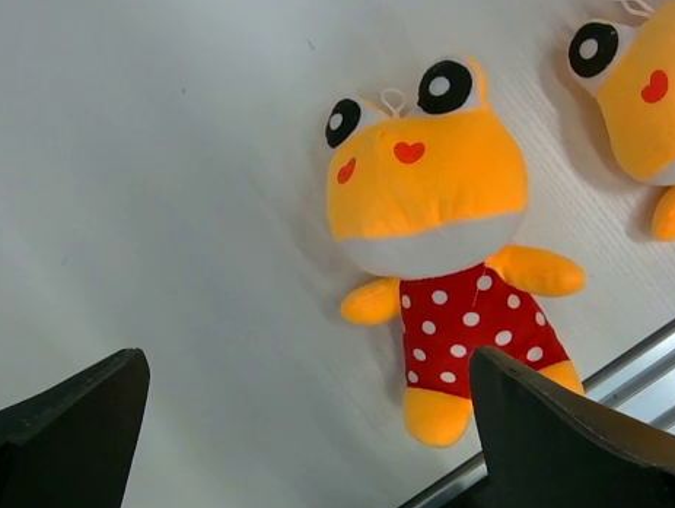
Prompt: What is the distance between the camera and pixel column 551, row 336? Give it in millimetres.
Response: 308

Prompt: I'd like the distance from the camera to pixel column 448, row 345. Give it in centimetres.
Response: 31.0

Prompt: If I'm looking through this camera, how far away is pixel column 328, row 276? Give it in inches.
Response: 14.5

